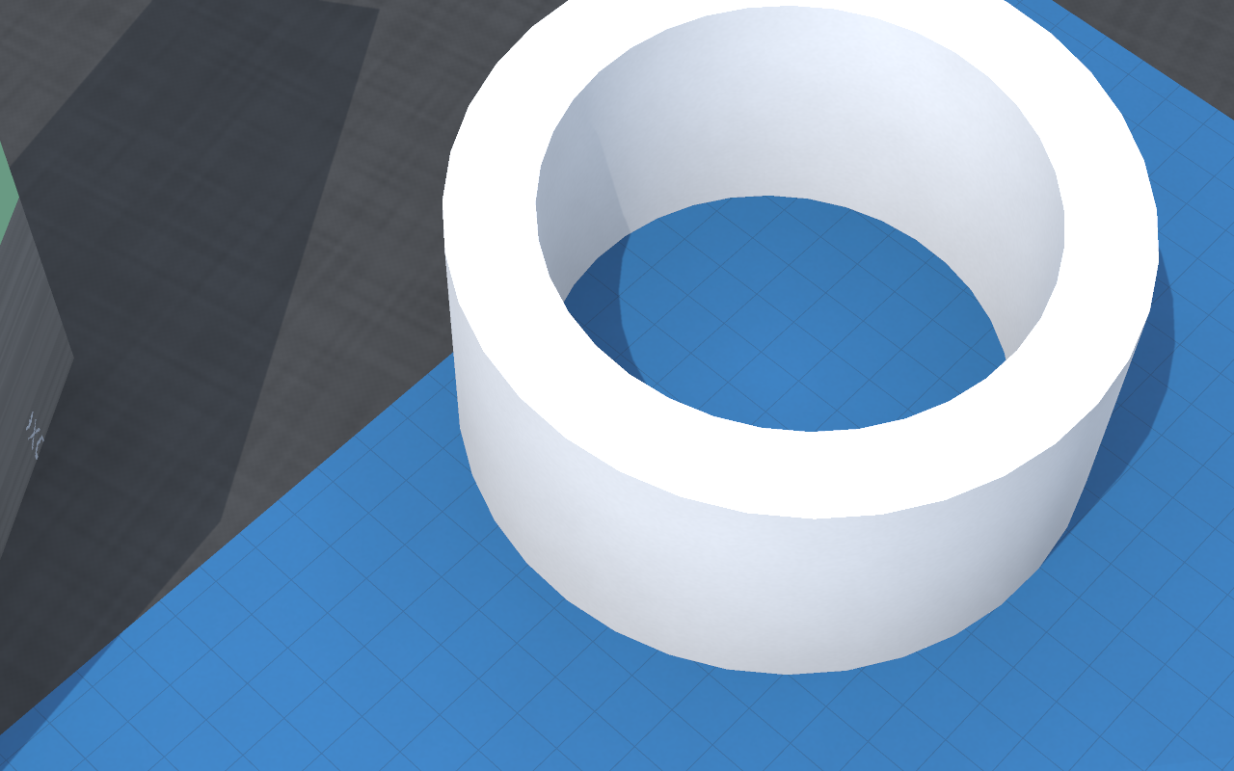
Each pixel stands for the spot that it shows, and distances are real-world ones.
Query: Next, the distance between pixel (1104, 115) and pixel (13, 717). A rough figure will do.
Result: 7 inches
Query: Next, the distance between pixel (577, 310) and pixel (983, 634). A rough figure will do.
Result: 3 inches
Query: Next, the distance between pixel (985, 42) and pixel (1077, 439). A rough figure will do.
Result: 3 inches
Query: Tell me the distance from the camera to pixel (1077, 439). A rough figure will do.
Result: 13 inches
Query: What depth would a depth sensor at the camera report for pixel (1104, 115)? A rough figure will do.
Result: 13 inches
Query: please estimate depth for pixel (983, 634)
A rough figure will do.
Result: 14 inches
